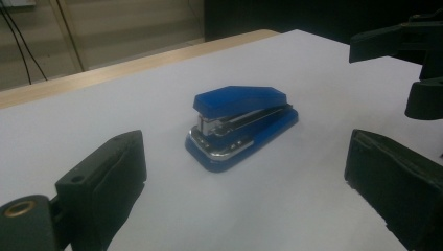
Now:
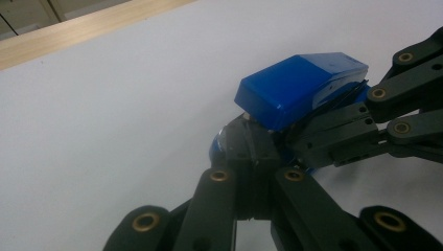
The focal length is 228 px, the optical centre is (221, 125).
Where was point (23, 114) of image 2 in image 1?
[66, 119]
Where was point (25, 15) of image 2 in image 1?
[57, 66]
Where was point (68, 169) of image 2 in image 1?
[92, 149]
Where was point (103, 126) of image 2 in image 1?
[116, 127]
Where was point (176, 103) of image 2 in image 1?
[165, 117]
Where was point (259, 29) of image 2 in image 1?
[230, 77]
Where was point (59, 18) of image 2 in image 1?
[83, 69]
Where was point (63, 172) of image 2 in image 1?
[88, 149]
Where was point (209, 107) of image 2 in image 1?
[186, 120]
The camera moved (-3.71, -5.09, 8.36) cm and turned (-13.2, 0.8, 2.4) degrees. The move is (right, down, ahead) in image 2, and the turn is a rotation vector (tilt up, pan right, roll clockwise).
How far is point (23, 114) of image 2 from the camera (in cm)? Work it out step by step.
Same point in image 1: (66, 119)
Lens distortion: small
With the camera's turn undone = (66, 119) rotated by (13.2, -0.8, -2.4) degrees = (55, 72)
Disparity in y = 72 - 114 = -42 px
Pixels from centre = 72 - 125 = -53 px
Depth = (focal length * move down - pixels from centre * move ahead) / disparity = (228 * (-5.09) - (-53) * 8.36) / (-42) = (-1160.52 - (-443.08)) / (-42) = -717.44 / (-42) = 17.1 cm
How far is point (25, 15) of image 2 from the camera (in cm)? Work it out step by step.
Same point in image 1: (57, 66)
Lens distortion: small
With the camera's turn undone = (57, 66) rotated by (13.2, -0.8, -2.4) degrees = (33, 12)
Disparity in x = 33 - 25 = 8 px, too small to triangulate
Depth: about 101.5 cm
